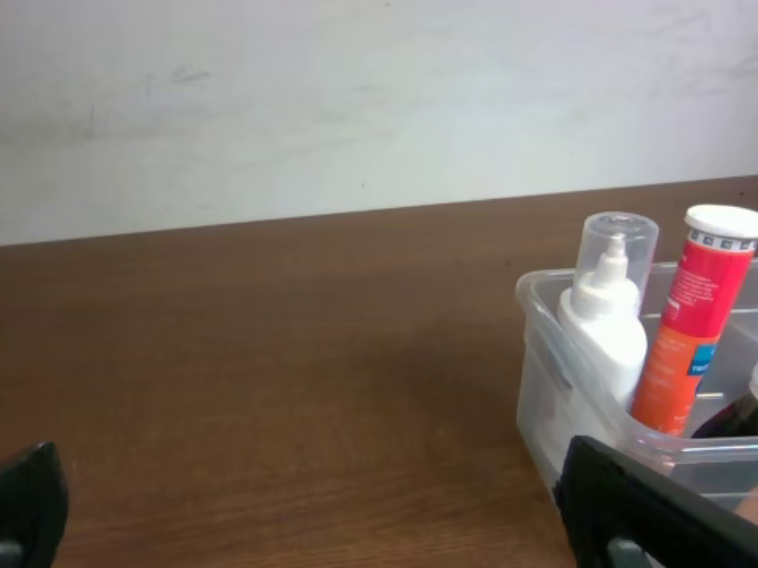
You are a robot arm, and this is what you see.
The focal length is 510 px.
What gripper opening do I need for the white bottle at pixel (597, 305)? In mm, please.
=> 32 millimetres.
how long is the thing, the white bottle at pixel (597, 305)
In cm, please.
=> 6.5 centimetres.
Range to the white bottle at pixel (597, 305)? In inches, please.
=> 9.7 inches.
